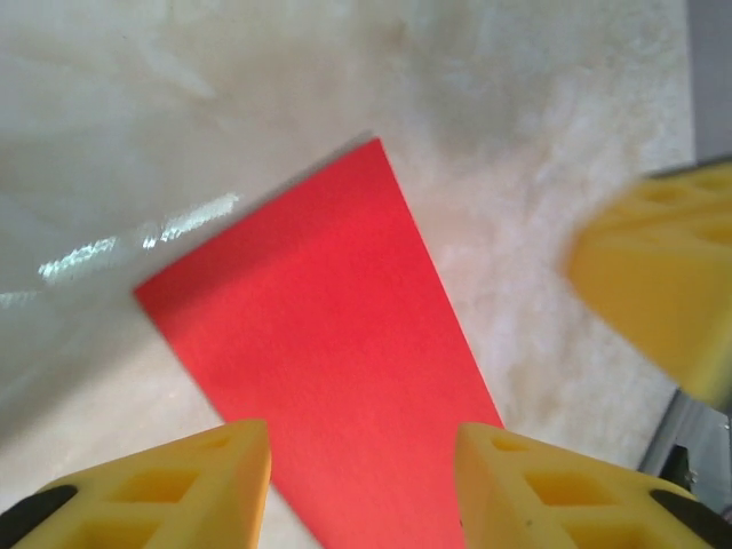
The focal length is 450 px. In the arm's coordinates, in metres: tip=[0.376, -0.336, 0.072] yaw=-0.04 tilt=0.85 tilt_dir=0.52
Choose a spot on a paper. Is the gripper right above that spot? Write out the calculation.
Paper: at (321, 344)
Where the gripper would land: (240, 390)
Gap right in the picture ≈ 0.030 m
Gap up in the picture ≈ 0.009 m
Picture right, in the arm's axes = (cos(yaw), sin(yaw)) = (cos(-0.04), sin(-0.04)) = (0.999, -0.040)
Picture up, in the arm's axes = (-sin(yaw), cos(yaw)) = (0.040, 0.999)
Move = gap right × picture right + gap up × picture up = 0.030 × (0.999, -0.040) + 0.009 × (0.040, 0.999) = (0.030, 0.008) m
Target = tip + move = (0.376, -0.336) + (0.030, 0.008) = (0.406, -0.328) m
Length of the move = √(0.030² + 0.008²) = 0.031 m
Lined up (within 0.02 m)? 0.031 ≥ 0.02, so no
